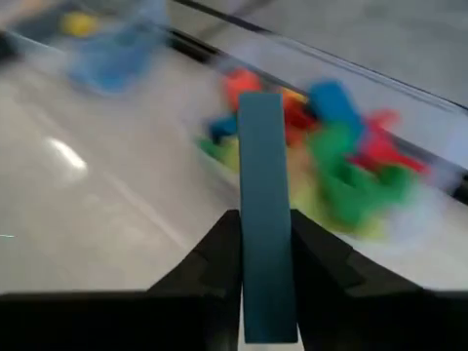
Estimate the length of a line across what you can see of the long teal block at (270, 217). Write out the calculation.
Real span ~ 1.5 cm
Opposite edges: (241, 219), (291, 217)
Span in pixels = sqrt((291 - 241)**2 + (219 - 217)**2) = 50 px
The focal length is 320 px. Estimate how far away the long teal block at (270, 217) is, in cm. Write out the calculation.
Depth = focal length * real span / span in pixels = 320 * 1.5 / 50 = 9.6 cm
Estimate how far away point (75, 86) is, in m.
0.41
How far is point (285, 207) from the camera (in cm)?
9.2
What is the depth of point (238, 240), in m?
0.08
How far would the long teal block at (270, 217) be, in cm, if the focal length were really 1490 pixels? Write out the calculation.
Depth = focal length * real span / span in pixels = 1490 * 1.5 / 50 = 44.7 cm
